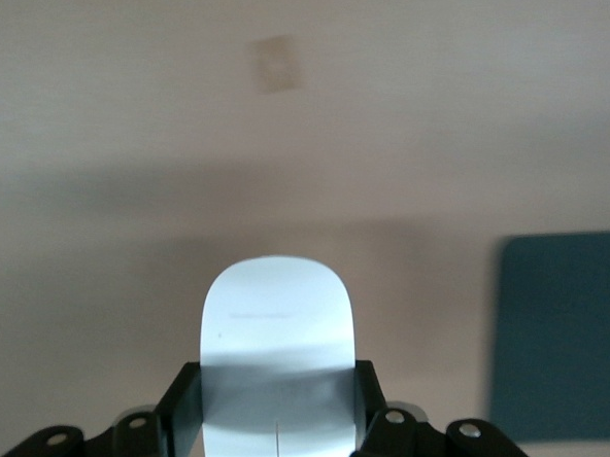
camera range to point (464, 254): 26 centimeters
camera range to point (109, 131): 24 centimeters
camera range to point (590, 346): 27 centimeters
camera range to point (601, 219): 25 centimeters
